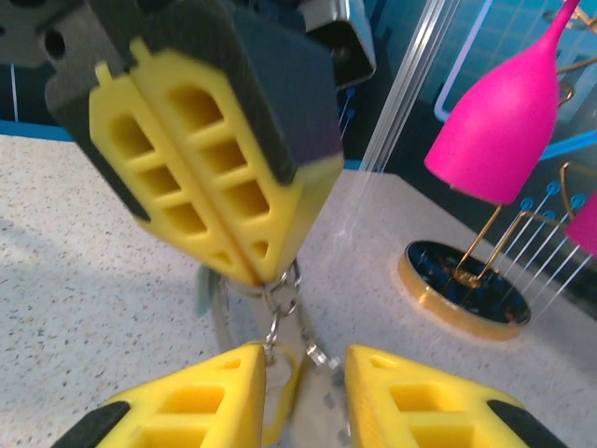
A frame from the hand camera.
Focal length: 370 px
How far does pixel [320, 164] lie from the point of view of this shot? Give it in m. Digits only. 0.09
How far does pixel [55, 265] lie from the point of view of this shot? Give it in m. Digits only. 0.28
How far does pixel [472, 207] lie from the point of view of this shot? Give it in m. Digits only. 0.64
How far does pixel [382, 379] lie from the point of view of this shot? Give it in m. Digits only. 0.07
